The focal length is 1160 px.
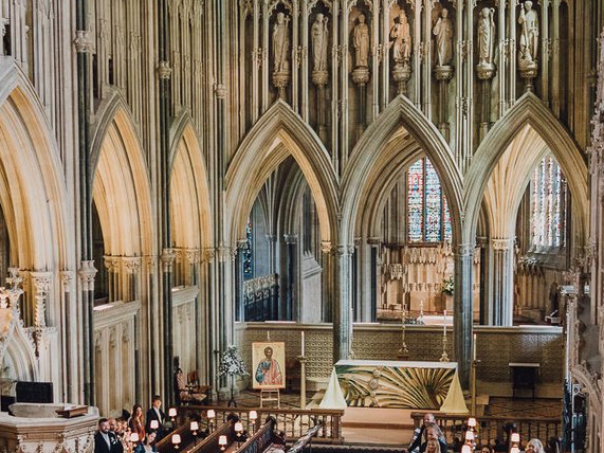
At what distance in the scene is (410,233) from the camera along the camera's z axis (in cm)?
3576

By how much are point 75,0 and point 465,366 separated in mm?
11993

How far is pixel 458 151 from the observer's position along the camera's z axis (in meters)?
25.3

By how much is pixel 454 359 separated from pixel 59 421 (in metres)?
14.1

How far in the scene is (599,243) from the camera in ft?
54.8

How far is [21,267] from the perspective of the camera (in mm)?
18170

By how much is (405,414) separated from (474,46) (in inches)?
314

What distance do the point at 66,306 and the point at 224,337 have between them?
803cm

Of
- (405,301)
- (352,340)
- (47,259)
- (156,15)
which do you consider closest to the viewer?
(47,259)

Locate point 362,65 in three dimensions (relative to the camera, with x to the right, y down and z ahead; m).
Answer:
(1.30, -3.50, 25.64)

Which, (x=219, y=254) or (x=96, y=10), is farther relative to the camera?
(x=219, y=254)

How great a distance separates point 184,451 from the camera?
63.7 feet

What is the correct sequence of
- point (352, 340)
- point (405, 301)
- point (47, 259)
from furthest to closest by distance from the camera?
point (405, 301), point (352, 340), point (47, 259)

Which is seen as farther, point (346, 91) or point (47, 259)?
point (346, 91)

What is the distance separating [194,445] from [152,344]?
3464 mm

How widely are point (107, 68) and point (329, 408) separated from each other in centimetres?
788

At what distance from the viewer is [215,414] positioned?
72.2ft

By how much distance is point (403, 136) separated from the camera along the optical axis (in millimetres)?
28880

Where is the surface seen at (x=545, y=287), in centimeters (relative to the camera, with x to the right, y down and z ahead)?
(734, 187, 3543)

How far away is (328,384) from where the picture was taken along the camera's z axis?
82.7 ft

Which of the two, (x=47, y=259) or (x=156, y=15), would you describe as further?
(x=156, y=15)

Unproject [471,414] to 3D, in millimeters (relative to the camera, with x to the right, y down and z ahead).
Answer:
(3369, 3759, 23136)

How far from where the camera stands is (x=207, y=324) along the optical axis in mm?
25498
